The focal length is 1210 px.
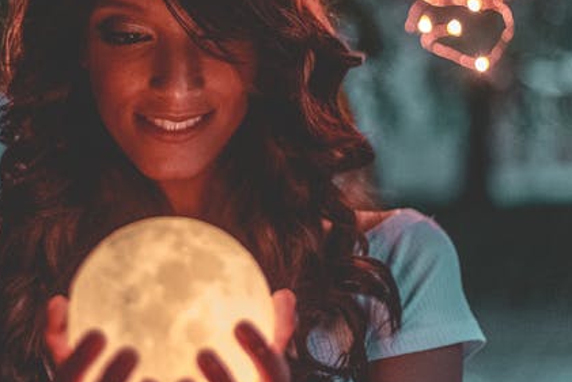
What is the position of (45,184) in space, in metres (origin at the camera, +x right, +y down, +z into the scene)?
(-0.48, -0.01, 2.40)

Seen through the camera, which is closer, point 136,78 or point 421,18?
point 136,78

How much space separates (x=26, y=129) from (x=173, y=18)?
488 mm

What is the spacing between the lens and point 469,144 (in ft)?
62.4

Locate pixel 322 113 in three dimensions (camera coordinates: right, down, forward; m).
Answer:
(0.07, -0.16, 2.46)

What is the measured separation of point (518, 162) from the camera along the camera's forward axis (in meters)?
22.9

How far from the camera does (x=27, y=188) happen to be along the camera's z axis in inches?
94.2

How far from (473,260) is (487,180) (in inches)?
139

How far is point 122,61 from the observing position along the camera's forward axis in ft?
7.01

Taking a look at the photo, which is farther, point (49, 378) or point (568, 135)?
point (568, 135)

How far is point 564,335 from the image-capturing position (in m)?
12.0

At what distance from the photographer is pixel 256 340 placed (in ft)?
5.32

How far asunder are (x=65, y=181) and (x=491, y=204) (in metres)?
17.4

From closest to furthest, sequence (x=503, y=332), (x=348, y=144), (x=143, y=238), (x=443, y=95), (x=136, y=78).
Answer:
(x=143, y=238), (x=136, y=78), (x=348, y=144), (x=503, y=332), (x=443, y=95)

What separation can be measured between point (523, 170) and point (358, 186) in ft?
67.3

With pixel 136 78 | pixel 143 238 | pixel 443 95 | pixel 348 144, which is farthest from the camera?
pixel 443 95

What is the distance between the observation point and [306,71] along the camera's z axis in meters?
2.35

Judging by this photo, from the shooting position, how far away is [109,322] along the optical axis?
5.23ft

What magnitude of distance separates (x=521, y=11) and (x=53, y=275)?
42.8ft

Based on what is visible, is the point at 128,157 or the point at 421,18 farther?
the point at 421,18

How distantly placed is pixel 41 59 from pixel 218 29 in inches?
17.7

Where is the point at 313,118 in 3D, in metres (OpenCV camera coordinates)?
(0.05, -0.14, 2.42)

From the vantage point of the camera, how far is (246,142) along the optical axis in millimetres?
2470
